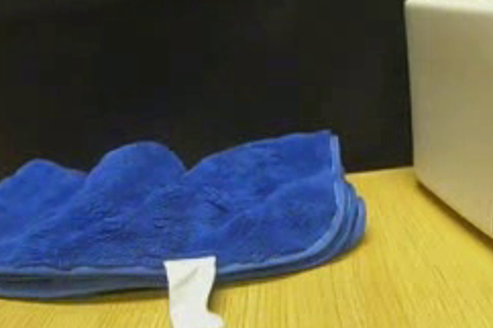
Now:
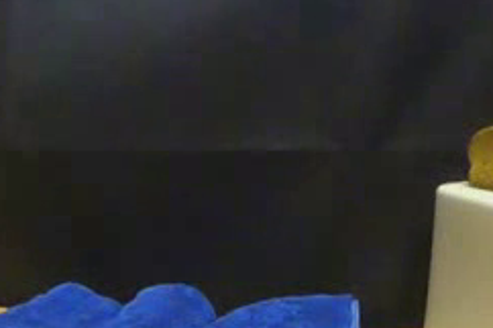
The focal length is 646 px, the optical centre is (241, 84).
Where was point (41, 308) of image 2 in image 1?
[7, 193]
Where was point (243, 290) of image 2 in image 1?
[213, 139]
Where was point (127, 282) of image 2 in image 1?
[93, 149]
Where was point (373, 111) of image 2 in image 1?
out of view
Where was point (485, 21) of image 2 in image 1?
out of view
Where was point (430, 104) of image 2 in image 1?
out of view
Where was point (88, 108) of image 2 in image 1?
out of view
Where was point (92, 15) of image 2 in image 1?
out of view
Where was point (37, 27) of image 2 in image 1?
out of view
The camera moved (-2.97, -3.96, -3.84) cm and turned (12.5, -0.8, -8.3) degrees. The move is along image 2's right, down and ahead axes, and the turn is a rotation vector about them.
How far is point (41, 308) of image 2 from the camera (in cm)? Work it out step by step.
In image 1: (7, 193)
Lens distortion: too large to triangulate
Estimated depth ≈ 46.5 cm
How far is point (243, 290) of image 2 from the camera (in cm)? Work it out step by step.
In image 1: (213, 139)
Lens distortion: too large to triangulate
Estimated depth ≈ 55.4 cm
